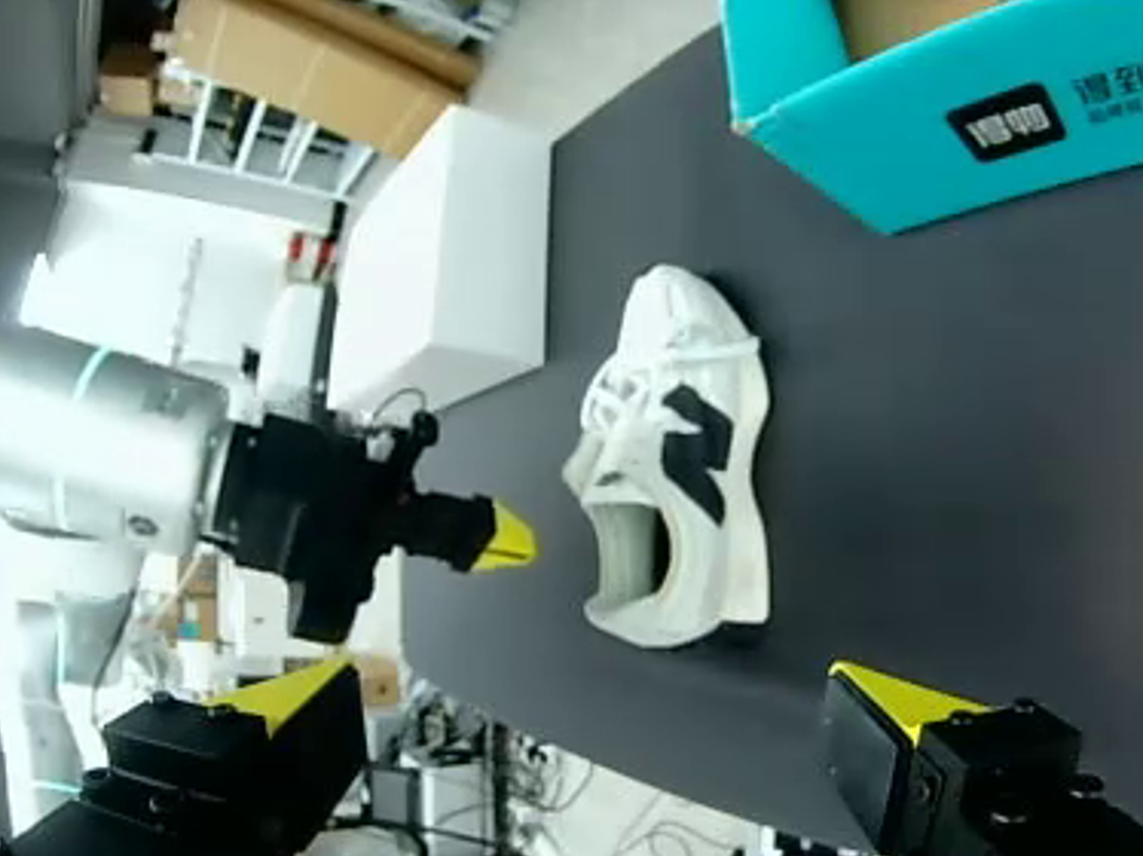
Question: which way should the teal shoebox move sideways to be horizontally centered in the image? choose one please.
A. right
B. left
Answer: B

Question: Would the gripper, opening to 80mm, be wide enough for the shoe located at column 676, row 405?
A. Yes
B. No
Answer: B

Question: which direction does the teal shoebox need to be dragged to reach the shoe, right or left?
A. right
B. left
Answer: B

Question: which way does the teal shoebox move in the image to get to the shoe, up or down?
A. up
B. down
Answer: B

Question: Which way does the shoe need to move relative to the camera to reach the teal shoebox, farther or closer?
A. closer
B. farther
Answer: A

